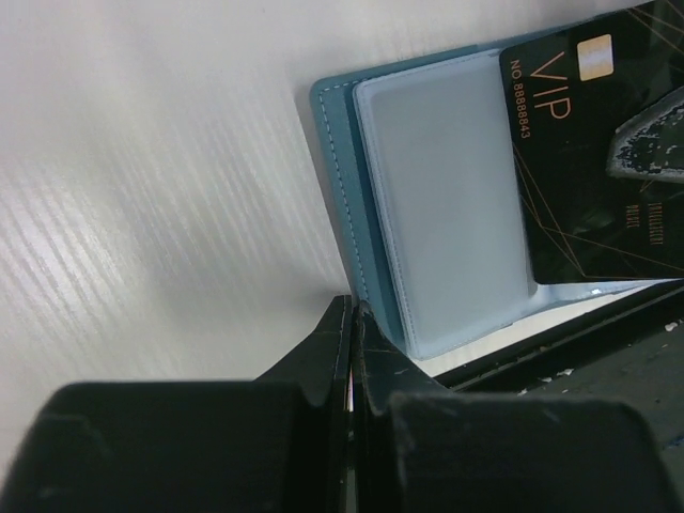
When the spot at [290, 359] and the spot at [300, 61] are compared by camera distance, the farther is the spot at [300, 61].
The range from the camera to the spot at [417, 96] is 13.1 cm.
The spot at [290, 359] and the spot at [476, 149] sit about 9.4 cm from each other.
The distance from the camera to the spot at [40, 144] is 11.7 cm.
Relative to the camera, the spot at [476, 149] sits at a depth of 13.9 cm.
